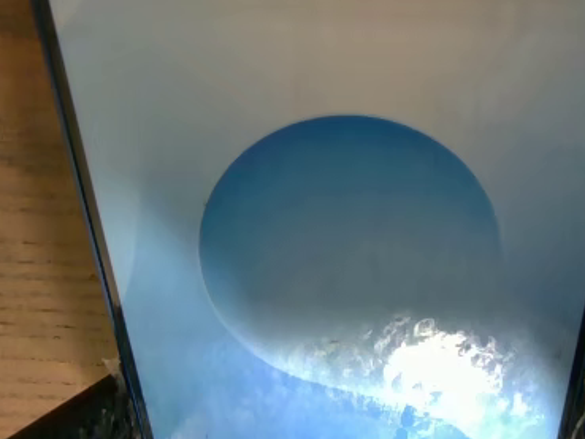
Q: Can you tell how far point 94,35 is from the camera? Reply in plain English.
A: Point 94,35 sits about 6.8 cm away.
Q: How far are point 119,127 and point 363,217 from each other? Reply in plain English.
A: It comes to 3.5 cm.
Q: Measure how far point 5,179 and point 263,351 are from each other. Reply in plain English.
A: Roughly 4.7 cm.
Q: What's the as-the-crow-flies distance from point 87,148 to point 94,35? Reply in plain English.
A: Looks like 1.5 cm.
